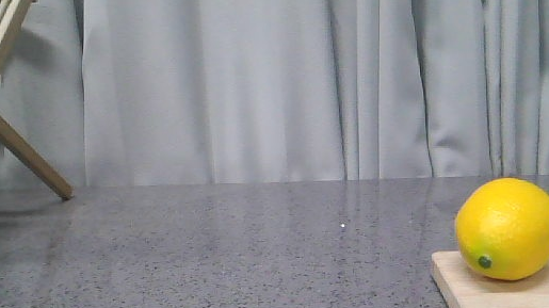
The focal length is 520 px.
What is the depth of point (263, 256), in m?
0.485
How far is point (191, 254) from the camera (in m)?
0.498
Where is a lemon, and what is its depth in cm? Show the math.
Pixel: (507, 224)
Edge pixels: (484, 274), (530, 182)
Span in pixels = sqrt((530 - 484)^2 + (274 - 182)^2) = 103 px
Actual span: about 7.5 cm
Distance = focal length * actual span / span in pixels = 520 * 7.5 / 103 = 37.9 cm
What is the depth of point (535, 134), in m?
0.738
